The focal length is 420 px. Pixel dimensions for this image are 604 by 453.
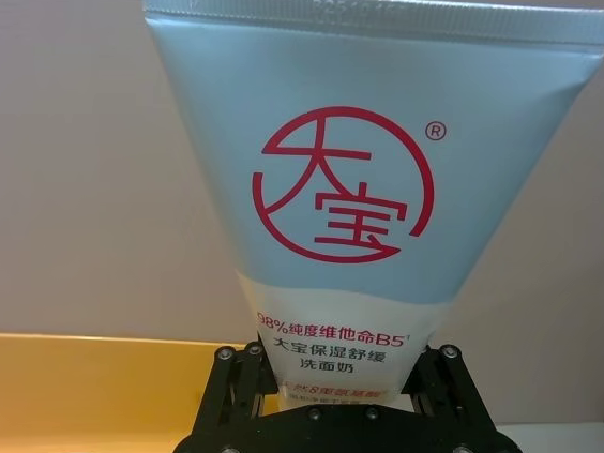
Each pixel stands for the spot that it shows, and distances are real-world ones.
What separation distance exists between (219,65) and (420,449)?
10.4 centimetres

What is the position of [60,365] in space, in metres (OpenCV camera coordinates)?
(-0.142, 0.082, 0.246)

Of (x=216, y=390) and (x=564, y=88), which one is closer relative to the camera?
(x=564, y=88)

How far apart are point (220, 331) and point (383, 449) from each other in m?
0.167

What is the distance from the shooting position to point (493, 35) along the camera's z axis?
0.064 meters

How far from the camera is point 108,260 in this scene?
8.23 inches

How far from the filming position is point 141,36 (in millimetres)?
144

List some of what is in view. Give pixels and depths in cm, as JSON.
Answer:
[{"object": "pale-blue tube", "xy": [364, 223], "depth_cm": 8.9}]

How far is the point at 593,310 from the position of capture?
30.4cm

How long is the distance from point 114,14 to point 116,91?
0.027 metres

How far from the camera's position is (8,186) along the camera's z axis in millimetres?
174

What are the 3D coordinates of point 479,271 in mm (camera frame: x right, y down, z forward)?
(109, 28, 255)

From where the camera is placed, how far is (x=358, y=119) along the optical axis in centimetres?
7.6

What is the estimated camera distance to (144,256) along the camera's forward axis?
0.210m

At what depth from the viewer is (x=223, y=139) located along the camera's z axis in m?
0.084

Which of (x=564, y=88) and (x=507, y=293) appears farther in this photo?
(x=507, y=293)
